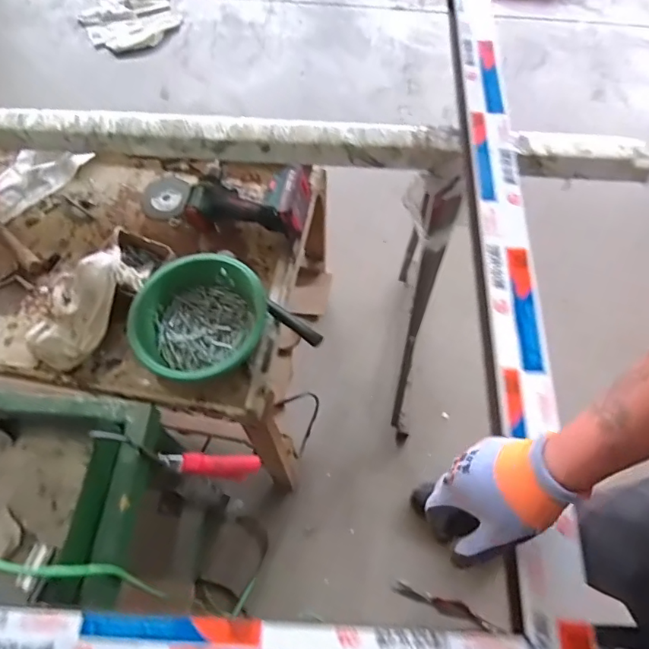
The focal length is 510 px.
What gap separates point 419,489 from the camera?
1.312 meters

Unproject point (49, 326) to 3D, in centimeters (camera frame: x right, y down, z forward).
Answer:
(-49.1, 0.3, 90.7)

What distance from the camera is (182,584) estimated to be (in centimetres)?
112.9

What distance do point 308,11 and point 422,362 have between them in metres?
1.759

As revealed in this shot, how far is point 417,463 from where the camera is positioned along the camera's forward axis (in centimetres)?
137.6

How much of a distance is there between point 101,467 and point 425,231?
24.70 inches

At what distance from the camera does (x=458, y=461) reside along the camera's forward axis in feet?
1.530

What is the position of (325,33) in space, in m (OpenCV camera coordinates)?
(0.005, -1.189, 2.070)

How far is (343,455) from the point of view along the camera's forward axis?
4.489ft

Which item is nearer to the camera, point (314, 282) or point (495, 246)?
point (495, 246)

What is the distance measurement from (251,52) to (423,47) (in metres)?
0.754

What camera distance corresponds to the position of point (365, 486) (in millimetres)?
1350

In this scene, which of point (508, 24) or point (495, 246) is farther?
point (508, 24)

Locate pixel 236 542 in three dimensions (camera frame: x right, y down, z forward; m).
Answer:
(-0.216, 0.537, 1.251)

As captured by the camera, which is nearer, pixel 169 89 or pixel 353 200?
pixel 353 200

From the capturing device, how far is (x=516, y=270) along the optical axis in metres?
0.587

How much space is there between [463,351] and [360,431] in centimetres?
37.8

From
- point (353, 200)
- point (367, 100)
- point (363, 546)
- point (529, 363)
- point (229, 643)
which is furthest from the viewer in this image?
point (367, 100)

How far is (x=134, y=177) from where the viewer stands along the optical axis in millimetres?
1066

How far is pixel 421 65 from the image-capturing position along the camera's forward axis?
2134 millimetres

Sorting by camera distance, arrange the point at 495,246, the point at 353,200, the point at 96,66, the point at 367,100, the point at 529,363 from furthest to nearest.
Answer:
the point at 96,66 → the point at 367,100 → the point at 353,200 → the point at 495,246 → the point at 529,363

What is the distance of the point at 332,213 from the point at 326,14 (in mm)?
1286

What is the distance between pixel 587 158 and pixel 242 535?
1101mm
